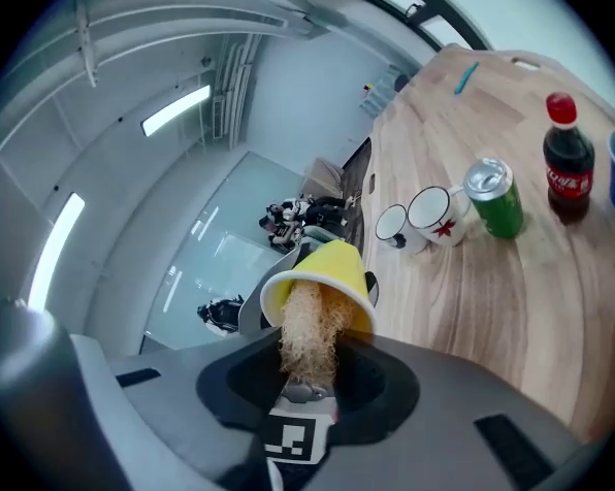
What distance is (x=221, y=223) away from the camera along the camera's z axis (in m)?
2.700

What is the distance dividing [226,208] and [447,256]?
10.626 feet

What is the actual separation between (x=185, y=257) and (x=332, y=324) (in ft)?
10.038

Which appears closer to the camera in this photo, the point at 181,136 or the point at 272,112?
the point at 181,136

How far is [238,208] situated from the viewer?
2.905 meters

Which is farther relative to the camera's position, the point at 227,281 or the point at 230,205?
the point at 230,205

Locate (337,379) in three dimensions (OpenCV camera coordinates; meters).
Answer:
(0.020, 0.087, 0.082)

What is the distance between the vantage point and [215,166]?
2.865 m

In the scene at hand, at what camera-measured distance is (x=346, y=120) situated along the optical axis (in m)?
2.474

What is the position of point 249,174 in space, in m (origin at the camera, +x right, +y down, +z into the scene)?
(-1.287, -1.566, 3.195)

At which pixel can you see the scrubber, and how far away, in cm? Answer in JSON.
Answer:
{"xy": [311, 331], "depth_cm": 8.5}

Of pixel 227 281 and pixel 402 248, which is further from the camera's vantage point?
pixel 227 281

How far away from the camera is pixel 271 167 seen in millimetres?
3496

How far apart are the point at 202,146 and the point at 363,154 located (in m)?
3.426

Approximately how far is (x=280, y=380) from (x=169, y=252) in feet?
10.105

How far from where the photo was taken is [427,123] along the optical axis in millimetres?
367

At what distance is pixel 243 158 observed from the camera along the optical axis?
3.253 m

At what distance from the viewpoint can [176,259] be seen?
222.3 centimetres
